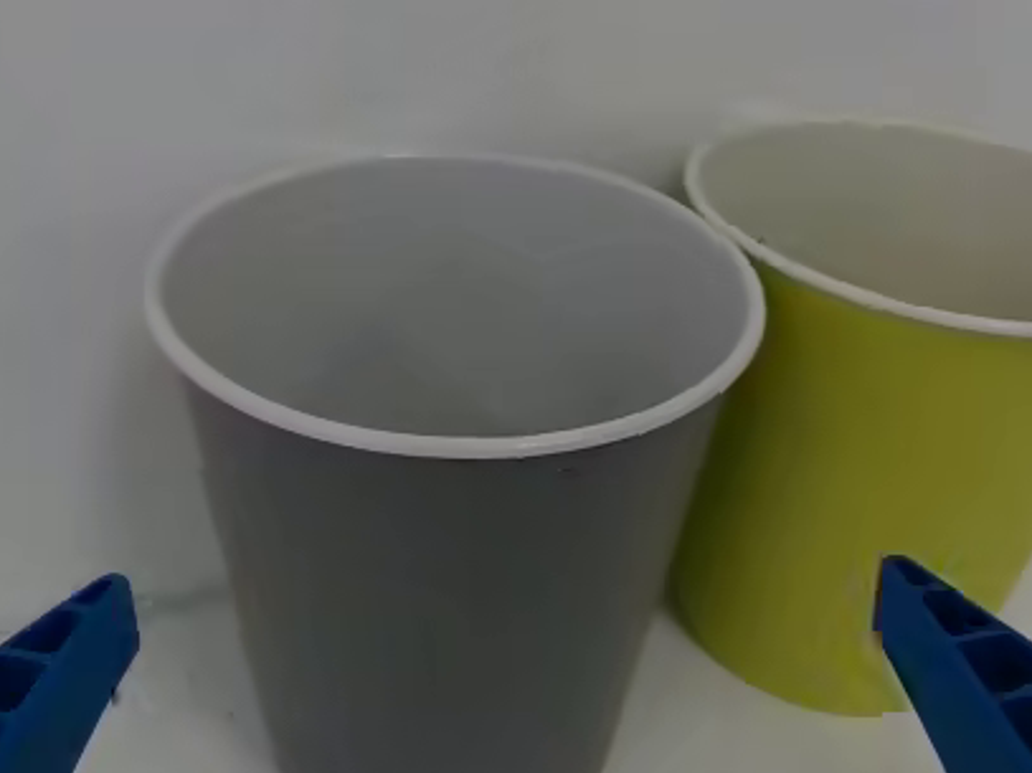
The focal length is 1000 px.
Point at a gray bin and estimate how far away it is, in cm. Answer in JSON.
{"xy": [447, 485], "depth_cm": 26.5}
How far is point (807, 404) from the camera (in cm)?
38.3
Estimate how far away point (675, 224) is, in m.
0.394
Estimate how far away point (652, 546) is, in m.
0.332
